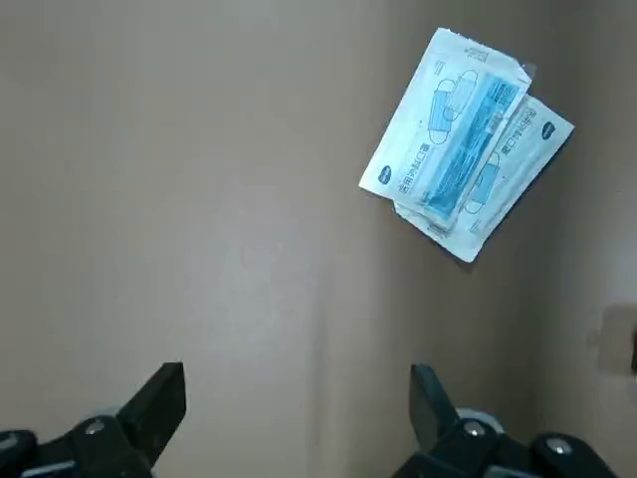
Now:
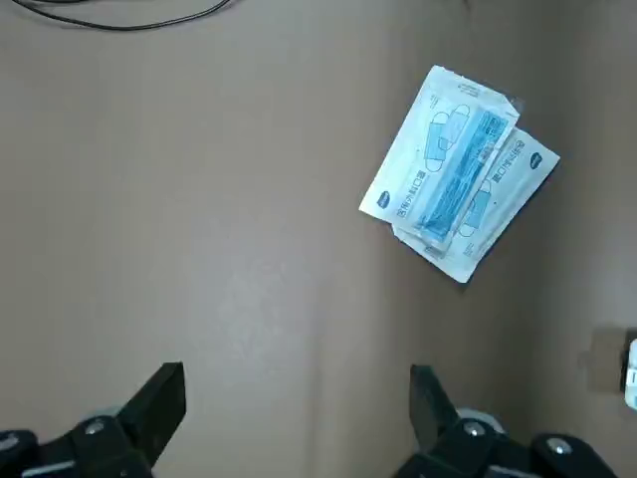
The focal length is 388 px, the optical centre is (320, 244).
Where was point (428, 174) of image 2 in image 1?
[432, 147]
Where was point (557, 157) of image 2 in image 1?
[572, 126]
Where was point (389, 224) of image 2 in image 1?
[391, 201]
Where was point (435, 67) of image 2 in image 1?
[440, 29]
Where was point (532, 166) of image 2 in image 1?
[544, 137]
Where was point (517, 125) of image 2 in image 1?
[528, 92]
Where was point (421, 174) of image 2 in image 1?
[425, 147]
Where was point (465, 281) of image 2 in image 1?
[471, 260]
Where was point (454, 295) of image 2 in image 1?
[459, 276]
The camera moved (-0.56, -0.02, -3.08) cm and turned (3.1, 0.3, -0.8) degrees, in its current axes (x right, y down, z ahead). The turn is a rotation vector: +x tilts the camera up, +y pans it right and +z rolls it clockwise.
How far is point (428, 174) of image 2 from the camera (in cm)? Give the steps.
Same point in image 1: (432, 147)
Lens distortion: small
Corrected for the turn = (432, 147) rotated by (-3.1, -0.3, 0.8) degrees = (430, 171)
Disparity in y = 171 - 174 = -3 px, too small to triangulate
Depth ≈ 58.1 cm
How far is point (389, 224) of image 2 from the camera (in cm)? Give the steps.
Same point in image 1: (391, 201)
Lens distortion: small
Corrected for the turn = (391, 201) rotated by (-3.1, -0.3, 0.8) degrees = (389, 223)
Disparity in y = 223 - 224 = -1 px, too small to triangulate
Depth ≈ 60.9 cm
